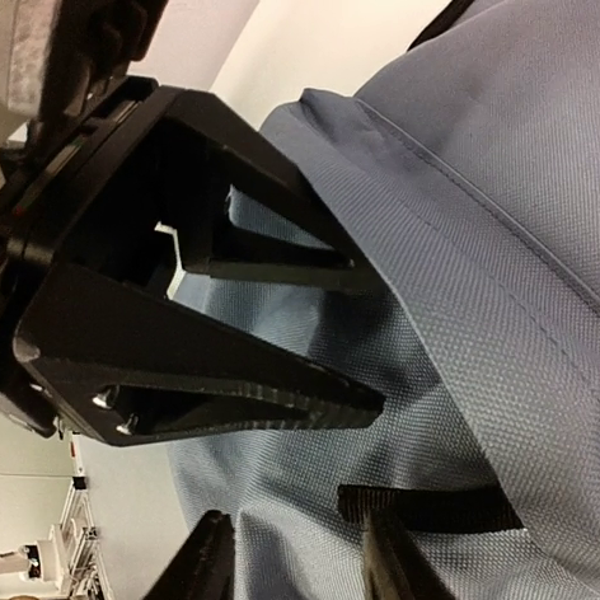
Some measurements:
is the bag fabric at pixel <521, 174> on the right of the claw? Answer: yes
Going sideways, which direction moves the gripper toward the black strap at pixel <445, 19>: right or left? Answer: right
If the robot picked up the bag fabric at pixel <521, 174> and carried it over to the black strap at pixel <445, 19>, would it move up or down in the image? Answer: up
